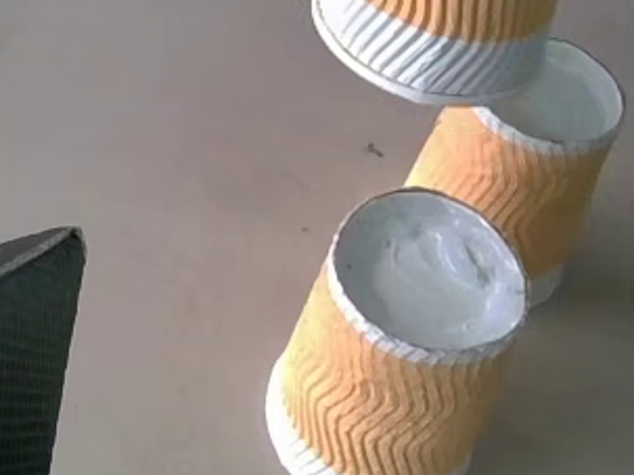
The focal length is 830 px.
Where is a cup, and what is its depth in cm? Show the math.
Pixel: (386, 379)
Endpoints: (305, 312), (492, 400)
Size in the image = √((492 - 305)² + (400 - 312)²) = 207 px
Physical size ≈ 5.5 cm
Depth = focal length · physical size / size in the image = 830 · 5.5 / 207 = 22.1 cm
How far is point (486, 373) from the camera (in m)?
0.211
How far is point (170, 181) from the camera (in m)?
0.333
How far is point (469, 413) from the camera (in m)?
0.222
